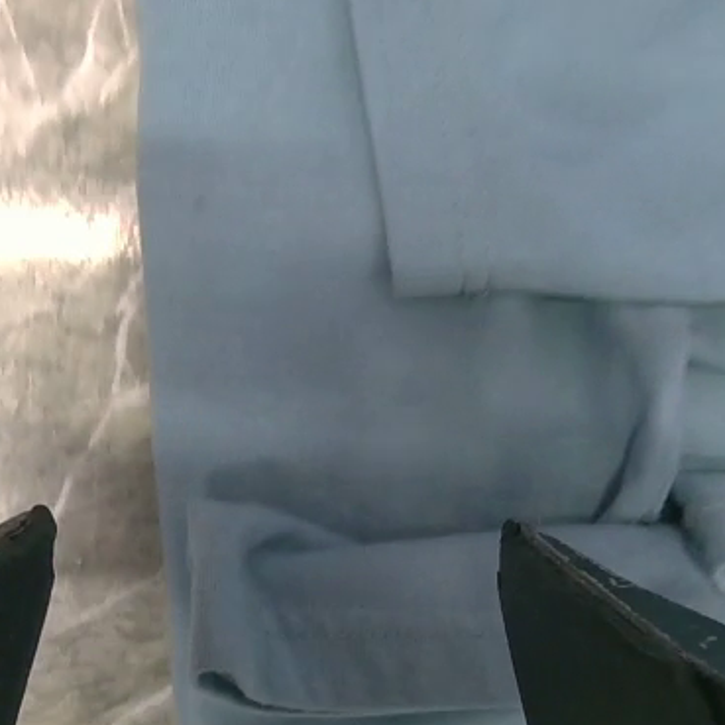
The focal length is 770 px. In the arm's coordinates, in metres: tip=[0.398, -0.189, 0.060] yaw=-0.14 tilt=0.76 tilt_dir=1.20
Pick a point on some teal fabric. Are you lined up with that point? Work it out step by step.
Teal fabric: at (651, 154)
Spot straight below the gripper: (251, 498)
Gap right in the picture ≈ 0.101 m
Gap up in the picture ≈ 0.084 m
Picture right, in the arm's axes = (cos(yaw), sin(yaw)) = (cos(-0.14), sin(-0.14)) = (0.990, -0.140)
Picture up, in the arm's axes = (-sin(yaw), cos(yaw)) = (0.140, 0.990)
Move = gap right × picture right + gap up × picture up = 0.101 × (0.990, -0.140) + 0.084 × (0.140, 0.990) = (0.112, 0.069) m
Goal = tip + move = (0.398, -0.189) + (0.112, 0.069) = (0.510, -0.120) m
Length of the move = √(0.112² + 0.069²) = 0.132 m
Lined up (within 0.02 m)? 0.132 ≥ 0.02, so no
